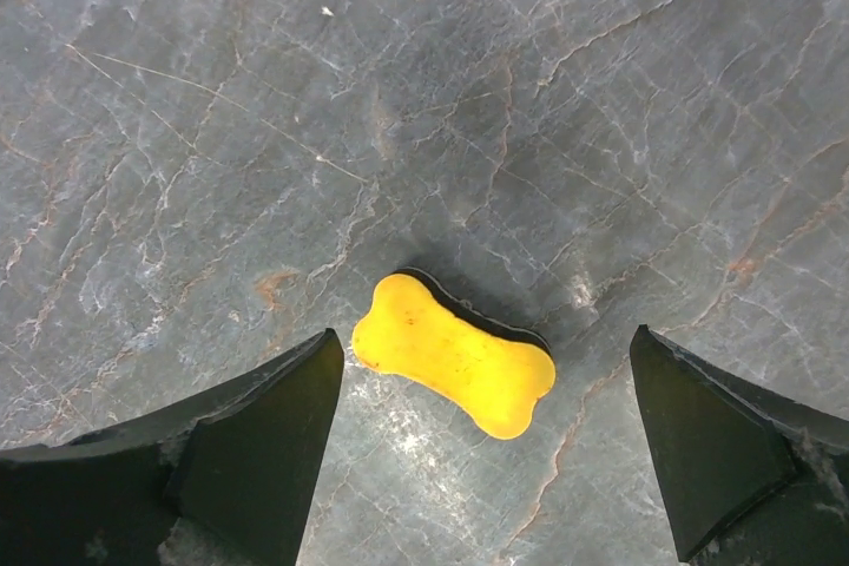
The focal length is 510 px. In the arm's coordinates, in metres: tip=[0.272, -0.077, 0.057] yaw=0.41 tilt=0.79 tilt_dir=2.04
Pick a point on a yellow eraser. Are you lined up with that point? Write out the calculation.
Yellow eraser: at (481, 362)
Where the gripper would land if lowered straight down: (494, 319)
Error right in the picture ~ -0.004 m
Error up in the picture ~ -0.014 m
Picture right, in the arm's axes = (cos(yaw), sin(yaw)) = (cos(0.41), sin(0.41)) = (0.917, 0.399)
Picture up, in the arm's axes = (-sin(yaw), cos(yaw)) = (-0.399, 0.917)
Move = error right * picture right + error up * picture up = -0.004 * (0.917, 0.399) + (-0.014) * (-0.399, 0.917) = (0.002, -0.014) m
New position = tip + move = (0.272, -0.077) + (0.002, -0.014) = (0.274, -0.091) m
Length of the move = sqrt(0.002**2 + (-0.014)**2) = 0.014 m
Lined up (within 0.02 m)? 0.014 < 0.02, so yes
